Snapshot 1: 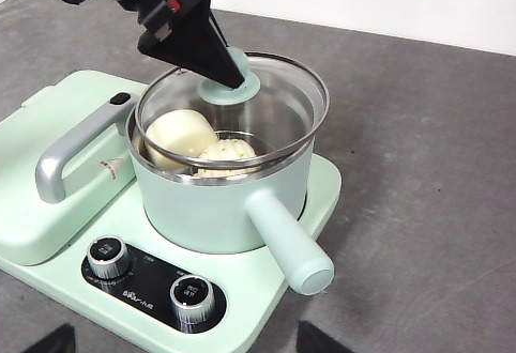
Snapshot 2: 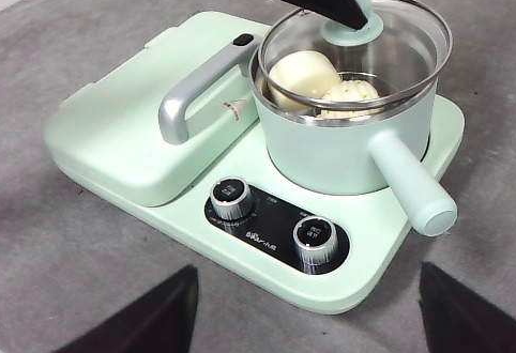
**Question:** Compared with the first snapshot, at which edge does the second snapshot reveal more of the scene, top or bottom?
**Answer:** Bottom.

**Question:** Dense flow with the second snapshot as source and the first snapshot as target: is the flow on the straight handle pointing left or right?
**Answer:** Left.

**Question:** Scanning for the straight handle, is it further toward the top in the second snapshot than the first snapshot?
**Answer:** Yes.

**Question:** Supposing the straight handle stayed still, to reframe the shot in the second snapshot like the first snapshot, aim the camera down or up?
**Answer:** Up.

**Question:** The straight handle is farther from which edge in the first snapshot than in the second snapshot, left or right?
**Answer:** Right.

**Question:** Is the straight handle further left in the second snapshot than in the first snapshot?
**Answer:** No.

